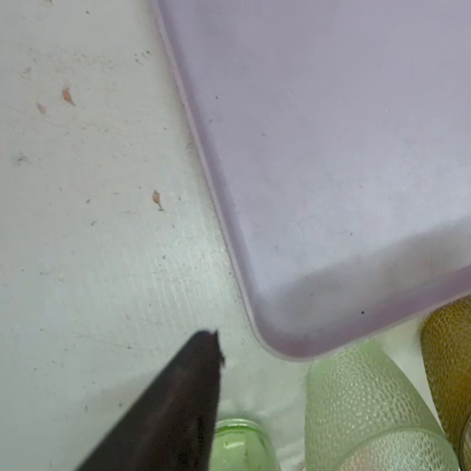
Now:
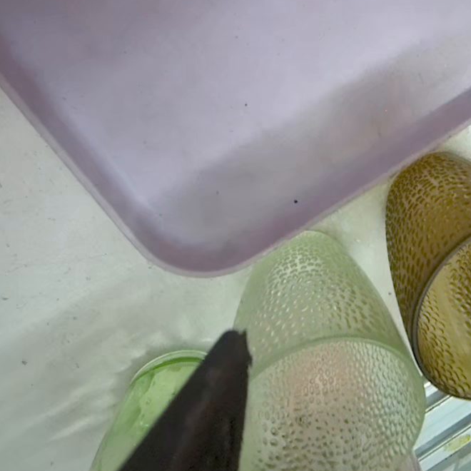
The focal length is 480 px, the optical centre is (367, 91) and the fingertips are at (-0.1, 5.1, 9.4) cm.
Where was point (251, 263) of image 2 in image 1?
[322, 357]
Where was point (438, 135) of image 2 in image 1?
out of view
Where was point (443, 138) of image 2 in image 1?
out of view
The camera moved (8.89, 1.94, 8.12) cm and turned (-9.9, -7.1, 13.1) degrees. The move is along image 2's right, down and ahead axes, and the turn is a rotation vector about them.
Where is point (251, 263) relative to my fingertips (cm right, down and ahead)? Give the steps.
In image 1: (322, 357)
Lens distortion: small
With the camera's turn undone = (322, 357) rotated by (9.9, 7.1, -13.1) degrees = (430, 255)
Disparity in x = 430 - 251 = 179 px
Pixels from centre = 430 - 367 = 63 px
Depth = (focal length * move right - pixels from centre * move ahead) / disparity = (480 * 8.89 - 63 * 8.12) / 179 = (4267.2 - 511.56) / 179 = 3755.64 / 179 = 21.0 cm
Right of the camera ~ -5.1 cm
Down from the camera ~ 7.0 cm
From the fingertips = (right, down, depth) - fingertips = (-5.1, 7.0, 21.0) - (-0.1, 5.1, 9.4) = (-5.0, 1.9, 11.6) cm
Between the fingers? no
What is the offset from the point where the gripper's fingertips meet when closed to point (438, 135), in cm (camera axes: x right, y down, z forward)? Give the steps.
In image 1: out of view, so can't triangulate
Depth ~ 22.2 cm
Right of the camera = (x - centre x) * depth / focal length = (438 - 367) * 22.2 / 480 = 3.3 cm
Down from the camera = (y - centre y) * depth / focal length = (135 - 91) * 22.2 / 480 = 2.0 cm
From the fingertips = (right, down, depth) - fingertips = (3.3, 2.0, 22.2) - (-0.1, 5.1, 9.4) = (3.4, -3.1, 12.8) cm
Between the fingers? no
